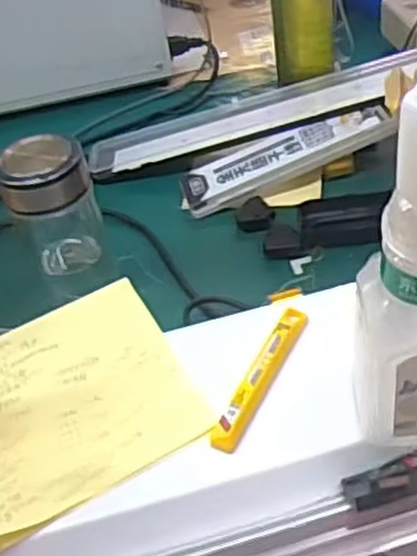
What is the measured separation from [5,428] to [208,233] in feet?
1.233

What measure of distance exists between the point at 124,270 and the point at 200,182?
0.429 ft

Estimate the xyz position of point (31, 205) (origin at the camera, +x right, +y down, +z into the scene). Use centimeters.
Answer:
(-13.7, -5.7, 59.0)

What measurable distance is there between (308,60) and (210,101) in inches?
7.01

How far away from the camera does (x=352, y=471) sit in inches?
16.08

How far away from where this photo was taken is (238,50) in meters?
1.024

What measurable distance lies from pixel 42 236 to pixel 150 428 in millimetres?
257

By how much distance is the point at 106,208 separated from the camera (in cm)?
80.7

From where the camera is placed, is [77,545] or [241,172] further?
[241,172]

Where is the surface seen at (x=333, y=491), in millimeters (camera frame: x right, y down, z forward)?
(69, 118, 409)

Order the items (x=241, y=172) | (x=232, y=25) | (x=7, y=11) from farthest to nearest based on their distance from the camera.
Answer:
(x=232, y=25) → (x=7, y=11) → (x=241, y=172)

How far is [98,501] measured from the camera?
408mm

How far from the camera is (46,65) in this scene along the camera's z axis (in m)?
0.925

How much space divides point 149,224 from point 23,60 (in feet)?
0.961

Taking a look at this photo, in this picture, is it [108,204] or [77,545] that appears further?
[108,204]

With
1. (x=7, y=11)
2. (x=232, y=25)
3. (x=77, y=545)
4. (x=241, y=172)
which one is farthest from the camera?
(x=232, y=25)

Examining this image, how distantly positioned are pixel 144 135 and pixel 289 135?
198mm

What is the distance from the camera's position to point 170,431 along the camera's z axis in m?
0.426

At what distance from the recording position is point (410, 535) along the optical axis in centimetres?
38.8

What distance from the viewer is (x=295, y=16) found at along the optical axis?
77.2cm

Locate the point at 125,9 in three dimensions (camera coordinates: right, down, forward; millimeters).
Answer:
(-99, -323, 889)

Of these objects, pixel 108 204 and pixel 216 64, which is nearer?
pixel 108 204

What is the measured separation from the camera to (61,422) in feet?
1.451
